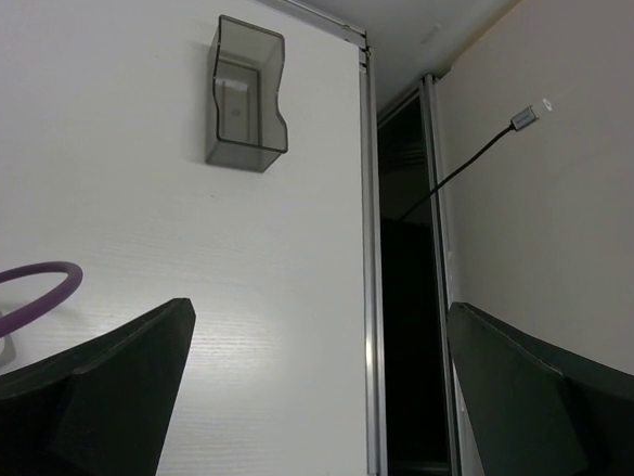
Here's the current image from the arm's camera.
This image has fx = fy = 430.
In this image, which is closer: the spot at 505,15 or the spot at 183,471?

I'd say the spot at 183,471.

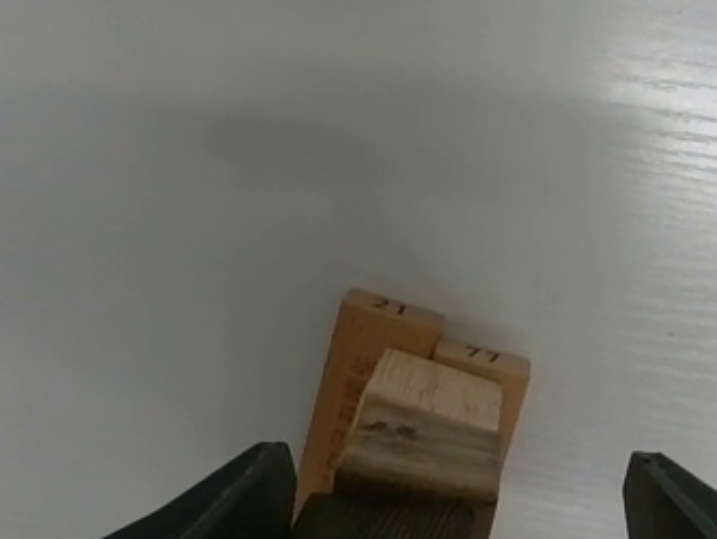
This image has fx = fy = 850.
In this image, which is closer: the spot at 696,44 or the spot at 324,272?

I'd say the spot at 696,44.

